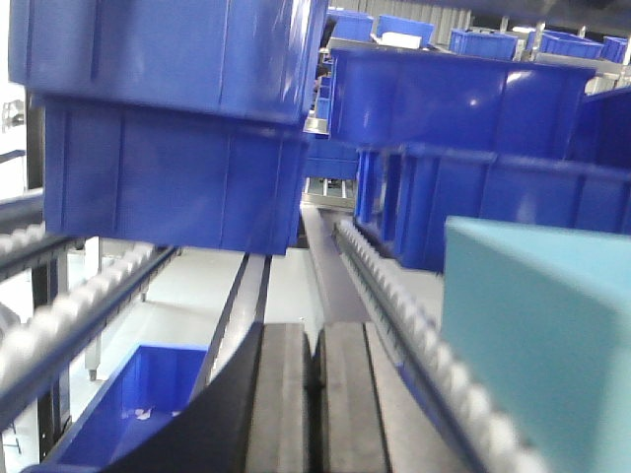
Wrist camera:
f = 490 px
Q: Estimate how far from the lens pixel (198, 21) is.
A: about 20.6 inches
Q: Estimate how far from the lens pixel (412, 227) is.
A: about 26.8 inches
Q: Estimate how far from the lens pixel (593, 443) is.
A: about 9.5 inches
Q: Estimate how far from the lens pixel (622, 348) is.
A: about 8.7 inches
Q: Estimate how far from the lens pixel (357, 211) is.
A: about 41.5 inches
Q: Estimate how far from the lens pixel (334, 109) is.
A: about 37.8 inches
